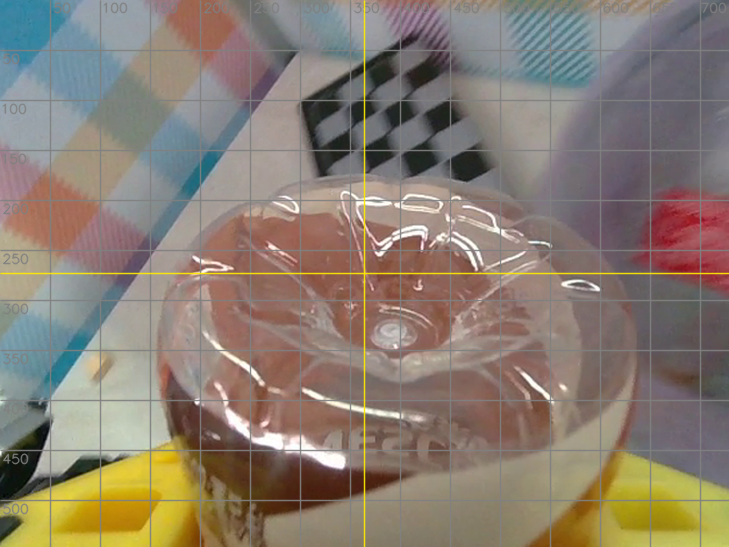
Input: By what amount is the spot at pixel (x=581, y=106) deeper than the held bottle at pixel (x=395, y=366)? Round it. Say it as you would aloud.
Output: Five inches
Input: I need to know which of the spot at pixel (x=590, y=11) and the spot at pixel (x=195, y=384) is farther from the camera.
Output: The spot at pixel (x=590, y=11)
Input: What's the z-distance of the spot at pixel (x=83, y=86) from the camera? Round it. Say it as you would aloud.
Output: Twenty-six inches
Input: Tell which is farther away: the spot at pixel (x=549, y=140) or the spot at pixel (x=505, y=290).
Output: The spot at pixel (x=549, y=140)
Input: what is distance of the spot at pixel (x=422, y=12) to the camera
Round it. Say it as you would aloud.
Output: Twenty-four inches
